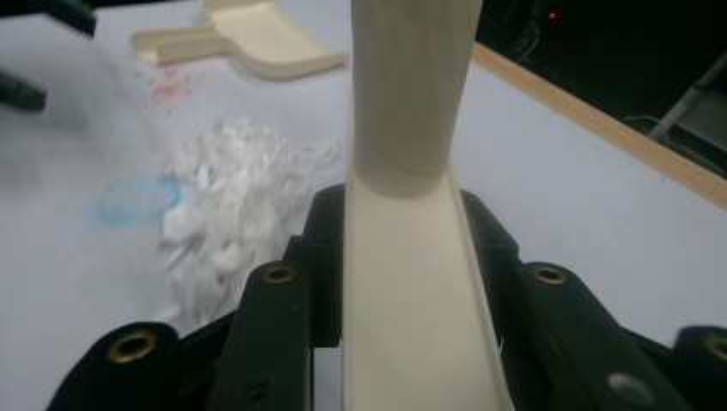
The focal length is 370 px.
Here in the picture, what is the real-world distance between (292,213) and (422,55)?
7.43 inches

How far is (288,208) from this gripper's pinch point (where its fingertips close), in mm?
152

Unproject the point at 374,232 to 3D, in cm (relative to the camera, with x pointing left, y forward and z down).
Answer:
(-0.3, 8.5, 0.6)

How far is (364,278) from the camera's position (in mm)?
77

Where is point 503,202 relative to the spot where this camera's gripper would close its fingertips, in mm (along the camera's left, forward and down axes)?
(-101, 176, -11)

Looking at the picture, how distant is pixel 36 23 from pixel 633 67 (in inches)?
69.23

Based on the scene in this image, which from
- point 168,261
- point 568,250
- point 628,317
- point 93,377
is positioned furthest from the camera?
point 568,250

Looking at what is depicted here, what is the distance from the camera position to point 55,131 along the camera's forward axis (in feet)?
0.891

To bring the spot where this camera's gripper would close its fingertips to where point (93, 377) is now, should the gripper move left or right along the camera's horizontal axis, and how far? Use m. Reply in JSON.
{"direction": "left", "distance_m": 0.047}

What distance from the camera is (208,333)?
0.068m

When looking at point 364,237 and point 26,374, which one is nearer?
point 364,237

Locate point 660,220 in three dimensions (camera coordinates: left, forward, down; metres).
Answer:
(-0.246, 0.303, 0.011)

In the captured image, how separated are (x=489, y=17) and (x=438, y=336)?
5.665ft

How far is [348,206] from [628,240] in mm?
282

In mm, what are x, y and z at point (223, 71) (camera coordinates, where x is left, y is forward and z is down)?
(133, 357, -131)

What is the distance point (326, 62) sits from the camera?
37.2 cm

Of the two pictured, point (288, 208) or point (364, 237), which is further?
point (288, 208)

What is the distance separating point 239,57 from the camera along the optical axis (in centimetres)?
36.6

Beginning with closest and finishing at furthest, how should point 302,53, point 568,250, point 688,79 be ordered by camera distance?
1. point 568,250
2. point 302,53
3. point 688,79

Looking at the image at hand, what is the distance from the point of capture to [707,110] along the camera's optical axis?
1.245 metres

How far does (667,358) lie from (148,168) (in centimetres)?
28.8

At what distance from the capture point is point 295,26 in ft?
1.432

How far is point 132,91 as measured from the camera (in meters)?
0.316

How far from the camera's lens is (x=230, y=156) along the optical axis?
27.8cm

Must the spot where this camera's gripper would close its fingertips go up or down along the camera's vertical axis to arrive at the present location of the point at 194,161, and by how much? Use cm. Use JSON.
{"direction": "up", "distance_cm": 4.1}

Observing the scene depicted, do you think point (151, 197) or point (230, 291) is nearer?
point (230, 291)

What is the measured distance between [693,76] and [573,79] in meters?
0.449
